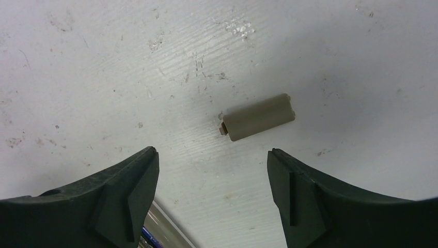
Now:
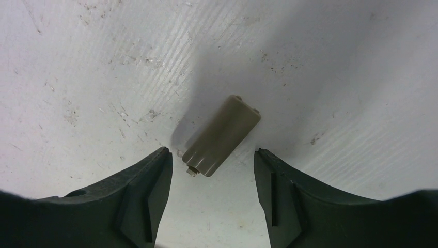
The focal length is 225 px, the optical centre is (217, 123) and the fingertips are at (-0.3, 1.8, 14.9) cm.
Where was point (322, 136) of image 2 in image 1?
[327, 152]
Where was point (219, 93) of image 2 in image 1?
[279, 88]
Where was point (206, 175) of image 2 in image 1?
[231, 139]
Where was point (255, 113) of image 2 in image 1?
[292, 114]
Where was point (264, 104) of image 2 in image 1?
[301, 111]
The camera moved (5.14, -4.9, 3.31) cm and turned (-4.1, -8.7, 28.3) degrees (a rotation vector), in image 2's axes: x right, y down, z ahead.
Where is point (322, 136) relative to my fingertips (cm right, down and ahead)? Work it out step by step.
In image 1: (327, 152)
Lens distortion: small
Without the rotation = (327, 152) rotated by (4.1, 8.7, -28.3) degrees = (369, 69)
Disparity in y = 69 - 136 = -67 px
Pixels from centre = 69 - 123 = -54 px
Depth = (focal length × move down - pixels from centre × move ahead) / disparity = (225 × (-4.9) - (-54) × 3.31) / (-67) = (-1102.5 - (-178.74)) / (-67) = -923.76 / (-67) = 13.8 cm
Right of the camera = (x - centre x) × depth / focal length = (322 - 217) × 13.8 / 225 = 6.4 cm
Down from the camera = (y - centre y) × depth / focal length = (136 - 123) × 13.8 / 225 = 0.8 cm
Offset = (right, down, depth) - fingertips = (6.4, 0.8, 13.8) - (-0.3, 1.8, 14.9) = (6.7, -1.0, -1.1) cm
Between the fingers? no
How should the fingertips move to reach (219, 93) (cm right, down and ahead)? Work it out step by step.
In image 1: (279, 88)
Lens distortion: small
Without the rotation = (279, 88) rotated by (4.1, 8.7, -28.3) degrees = (287, 34)
Disparity in x = 287 - 219 = 68 px
Pixels from centre = 287 - 217 = 70 px
Depth = (focal length × move right - pixels from centre × move ahead) / disparity = (225 × 5.14 - 70 × 3.31) / 68 = (1156.5 - 231.7) / 68 = 924.8 / 68 = 13.6 cm
Right of the camera = (x - centre x) × depth / focal length = (219 - 217) × 13.6 / 225 = 0.1 cm
Down from the camera = (y - centre y) × depth / focal length = (93 - 123) × 13.6 / 225 = -1.8 cm
Offset = (right, down, depth) - fingertips = (0.1, -1.8, 13.6) - (-0.3, 1.8, 14.9) = (0.4, -3.6, -1.3) cm
Between the fingers? no
